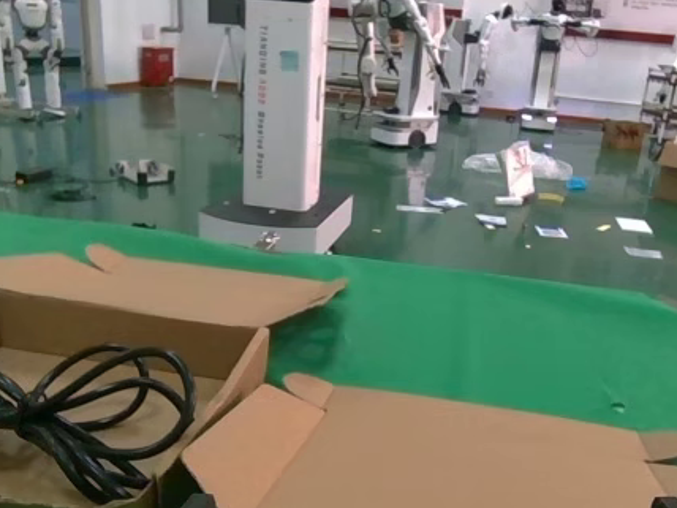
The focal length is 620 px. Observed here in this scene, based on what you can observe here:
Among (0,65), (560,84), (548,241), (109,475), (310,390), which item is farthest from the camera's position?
(560,84)

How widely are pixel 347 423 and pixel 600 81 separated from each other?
6.832m

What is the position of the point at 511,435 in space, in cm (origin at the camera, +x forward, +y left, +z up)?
(43.9, -12.5, -13.1)

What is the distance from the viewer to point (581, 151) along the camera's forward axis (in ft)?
18.992

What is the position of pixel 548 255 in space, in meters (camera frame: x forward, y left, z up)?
(3.194, -1.105, -0.008)

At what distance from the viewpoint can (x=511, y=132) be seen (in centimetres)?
639.7

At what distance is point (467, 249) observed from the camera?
3.241m

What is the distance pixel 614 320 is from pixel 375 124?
5249 millimetres

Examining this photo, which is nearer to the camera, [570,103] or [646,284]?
[646,284]

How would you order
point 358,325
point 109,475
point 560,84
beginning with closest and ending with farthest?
point 109,475 → point 358,325 → point 560,84

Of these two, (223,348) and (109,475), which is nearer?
(109,475)

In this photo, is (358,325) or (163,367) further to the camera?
(358,325)

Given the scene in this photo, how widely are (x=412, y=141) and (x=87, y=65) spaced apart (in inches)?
140.73

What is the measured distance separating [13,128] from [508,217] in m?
4.288

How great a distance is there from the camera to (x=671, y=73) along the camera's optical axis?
17.345 feet

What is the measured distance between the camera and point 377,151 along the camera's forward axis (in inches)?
214.94

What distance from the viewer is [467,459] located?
1.308 ft

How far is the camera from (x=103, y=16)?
659.5 centimetres

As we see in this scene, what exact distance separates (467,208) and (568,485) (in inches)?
143.92

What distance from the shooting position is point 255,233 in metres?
2.508

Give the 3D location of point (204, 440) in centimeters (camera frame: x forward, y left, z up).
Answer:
(34.6, 7.3, -10.3)

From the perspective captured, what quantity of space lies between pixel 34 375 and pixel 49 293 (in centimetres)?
7.1

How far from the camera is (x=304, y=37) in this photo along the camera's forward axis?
8.118 ft
